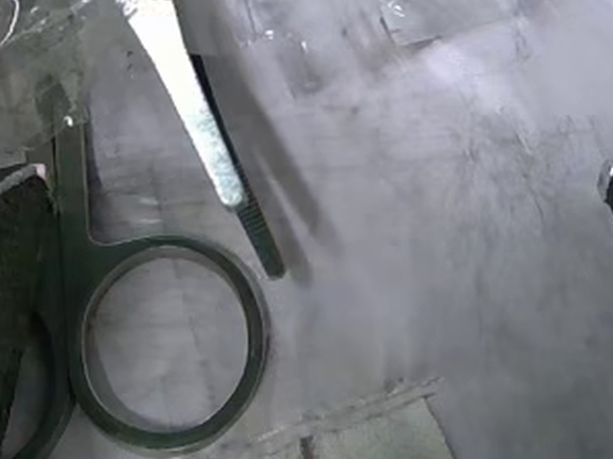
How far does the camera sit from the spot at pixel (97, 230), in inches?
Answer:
I'd estimate 4.2 inches.
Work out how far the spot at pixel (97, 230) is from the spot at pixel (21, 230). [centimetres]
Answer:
My estimate is 1.3 centimetres.
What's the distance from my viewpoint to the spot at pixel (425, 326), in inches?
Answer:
That's 3.9 inches.
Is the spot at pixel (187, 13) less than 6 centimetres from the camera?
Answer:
no
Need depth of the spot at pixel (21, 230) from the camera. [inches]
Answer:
Roughly 3.7 inches from the viewpoint.
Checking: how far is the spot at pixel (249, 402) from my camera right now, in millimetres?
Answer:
Close to 95 millimetres.
